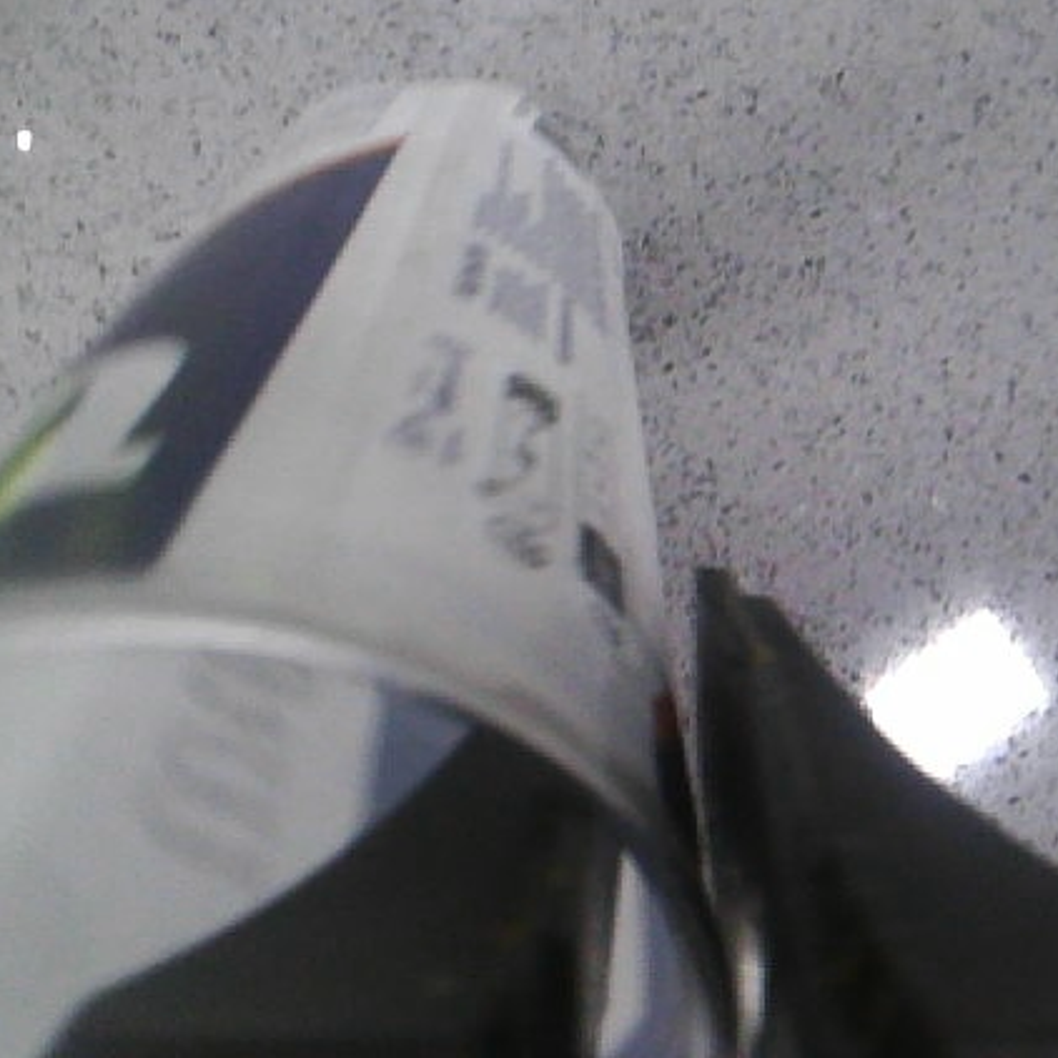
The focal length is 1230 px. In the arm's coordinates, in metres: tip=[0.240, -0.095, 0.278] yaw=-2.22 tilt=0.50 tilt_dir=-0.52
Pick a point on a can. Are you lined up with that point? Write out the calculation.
Can: pixel (319, 532)
Going straight down, the gripper lands at: (654, 757)
Gap right in the picture ≈ -0.023 m
Gap up in the picture ≈ 0.019 m
Picture right, in the arm's axes = (cos(yaw), sin(yaw)) = (cos(-2.22), sin(-2.22)) = (-0.605, -0.797)
Picture up, in the arm's axes = (-sin(yaw), cos(yaw)) = (0.797, -0.605)
Move = gap right × picture right + gap up × picture up = -0.023 × (-0.605, -0.797) + 0.019 × (0.797, -0.605) = (0.029, 0.007) m
Target = tip + move = (0.240, -0.095) + (0.029, 0.007) = (0.269, -0.088) m
Length of the move = √(0.029² + 0.007²) = 0.030 m
Lined up (within 0.02 m)? 0.030 ≥ 0.02, so no
